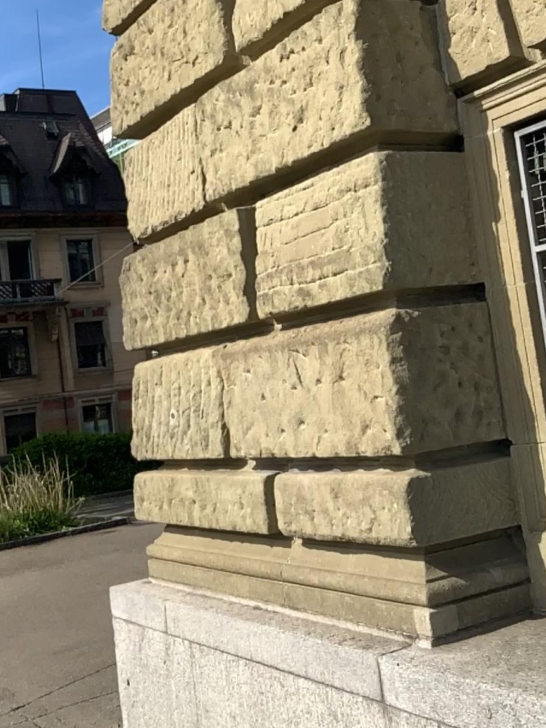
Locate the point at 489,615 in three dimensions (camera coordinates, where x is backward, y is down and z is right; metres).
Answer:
(-3.18, 0.77, 0.66)

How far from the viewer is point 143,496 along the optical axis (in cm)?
467

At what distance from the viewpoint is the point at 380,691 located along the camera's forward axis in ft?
9.96

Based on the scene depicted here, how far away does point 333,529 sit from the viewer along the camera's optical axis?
134 inches

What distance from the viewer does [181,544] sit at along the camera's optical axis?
4.42 metres

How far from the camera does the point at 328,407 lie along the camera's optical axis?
3370 millimetres

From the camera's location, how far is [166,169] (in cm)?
426

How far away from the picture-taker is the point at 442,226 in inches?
127

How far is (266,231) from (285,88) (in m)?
0.51

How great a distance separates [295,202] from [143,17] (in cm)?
141

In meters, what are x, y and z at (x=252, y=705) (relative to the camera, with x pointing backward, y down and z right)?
(-3.70, 1.20, -0.07)

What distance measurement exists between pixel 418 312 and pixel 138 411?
187 cm

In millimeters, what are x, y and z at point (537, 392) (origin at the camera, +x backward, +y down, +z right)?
(-3239, 90, 840)

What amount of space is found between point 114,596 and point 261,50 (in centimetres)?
245

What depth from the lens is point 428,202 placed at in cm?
322

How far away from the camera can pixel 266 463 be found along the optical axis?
3722mm
